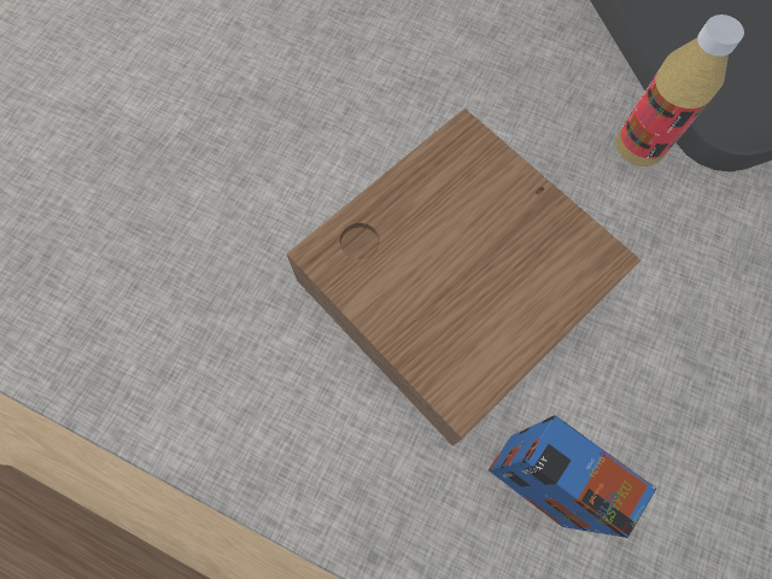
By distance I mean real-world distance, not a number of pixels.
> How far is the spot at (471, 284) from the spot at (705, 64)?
approx. 26.4 centimetres
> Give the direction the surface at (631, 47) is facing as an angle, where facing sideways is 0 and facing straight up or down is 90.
approx. 0 degrees
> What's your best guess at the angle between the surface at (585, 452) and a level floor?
approx. 0 degrees
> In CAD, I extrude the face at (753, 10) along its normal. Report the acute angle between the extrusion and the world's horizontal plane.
approx. 90 degrees
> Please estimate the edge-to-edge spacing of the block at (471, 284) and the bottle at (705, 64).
approx. 11.9 centimetres
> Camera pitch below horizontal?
approx. 70 degrees
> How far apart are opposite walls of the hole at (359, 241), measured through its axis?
approx. 3.5 centimetres
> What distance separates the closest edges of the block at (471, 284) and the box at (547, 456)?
approx. 2.9 centimetres
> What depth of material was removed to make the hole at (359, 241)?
approx. 0.9 centimetres
